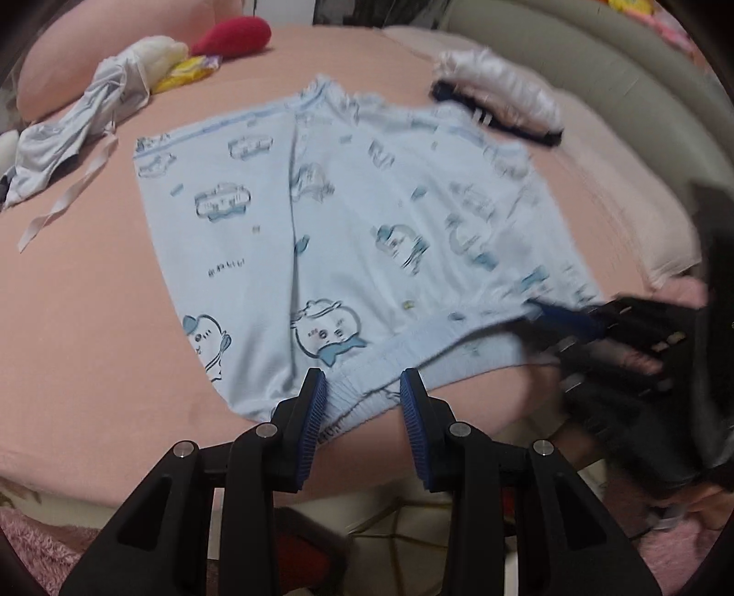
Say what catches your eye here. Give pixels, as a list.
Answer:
- pink bed [92,298]

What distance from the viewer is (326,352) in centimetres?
12.9

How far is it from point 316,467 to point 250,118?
0.303 m

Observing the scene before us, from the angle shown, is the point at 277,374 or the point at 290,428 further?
the point at 277,374

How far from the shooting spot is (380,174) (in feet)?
0.636

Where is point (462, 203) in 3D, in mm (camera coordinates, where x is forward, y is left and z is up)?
(188, -74, 74)

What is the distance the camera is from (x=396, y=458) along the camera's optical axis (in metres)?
0.119

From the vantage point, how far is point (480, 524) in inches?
1.63

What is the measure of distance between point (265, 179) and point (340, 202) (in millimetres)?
58

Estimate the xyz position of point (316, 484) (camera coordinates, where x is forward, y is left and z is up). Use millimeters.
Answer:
(109, 20, -82)

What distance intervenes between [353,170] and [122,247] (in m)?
0.180

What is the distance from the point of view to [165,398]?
0.111 metres

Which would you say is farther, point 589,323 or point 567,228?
point 567,228

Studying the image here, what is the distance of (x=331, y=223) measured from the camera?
16.4 cm

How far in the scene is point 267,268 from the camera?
0.471ft

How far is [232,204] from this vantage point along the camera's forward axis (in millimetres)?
163

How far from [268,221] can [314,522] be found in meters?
0.510

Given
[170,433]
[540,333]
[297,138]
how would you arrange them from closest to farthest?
[170,433], [540,333], [297,138]
